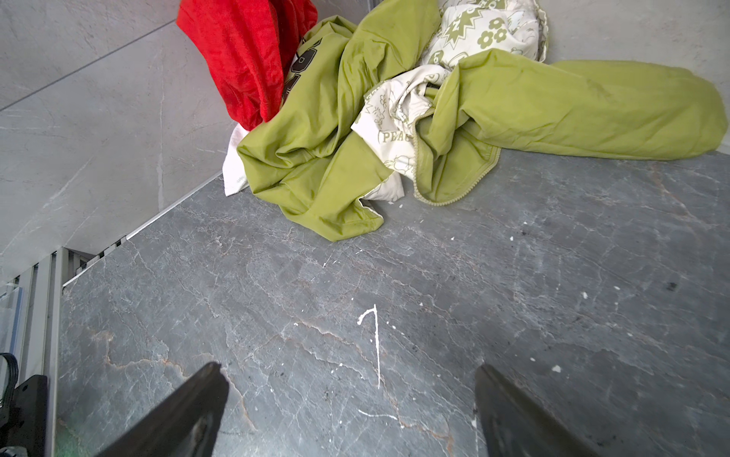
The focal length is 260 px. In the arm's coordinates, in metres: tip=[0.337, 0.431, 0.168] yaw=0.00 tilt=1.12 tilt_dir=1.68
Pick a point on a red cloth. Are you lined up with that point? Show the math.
Red cloth: at (247, 35)
Where the gripper would land, going straight down: (385, 405)
Offset right in the image ≈ -0.111 m
Offset up in the image ≈ 0.317 m
Image right, in the arm's axes = (cos(yaw), sin(yaw)) = (cos(0.00), sin(0.00)) = (1.000, 0.000)
Image up, in the arm's axes = (-sin(yaw), cos(yaw)) = (0.000, 1.000)
Move = offset right × image right + offset up × image up = -0.111 × (1.000, 0.000) + 0.317 × (0.000, 1.000) = (-0.111, 0.317) m
Target = tip + move = (0.337, 0.431) + (-0.111, 0.317) = (0.226, 0.748) m
Length of the move = √((-0.111)² + 0.317²) = 0.336 m
Lined up (within 0.02 m)? 0.336 ≥ 0.02, so no
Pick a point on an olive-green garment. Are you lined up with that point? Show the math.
Olive-green garment: at (313, 167)
Where the gripper would land, going straight down: (385, 405)
Offset right in the image ≈ -0.074 m
Offset up in the image ≈ 0.256 m
Image right, in the arm's axes = (cos(yaw), sin(yaw)) = (cos(0.00), sin(0.00)) = (1.000, 0.000)
Image up, in the arm's axes = (-sin(yaw), cos(yaw)) = (0.000, 1.000)
Move = offset right × image right + offset up × image up = -0.074 × (1.000, 0.000) + 0.256 × (0.000, 1.000) = (-0.074, 0.256) m
Target = tip + move = (0.337, 0.431) + (-0.074, 0.256) = (0.263, 0.687) m
Length of the move = √((-0.074)² + 0.256²) = 0.266 m
Lined up (within 0.02 m)? 0.266 ≥ 0.02, so no
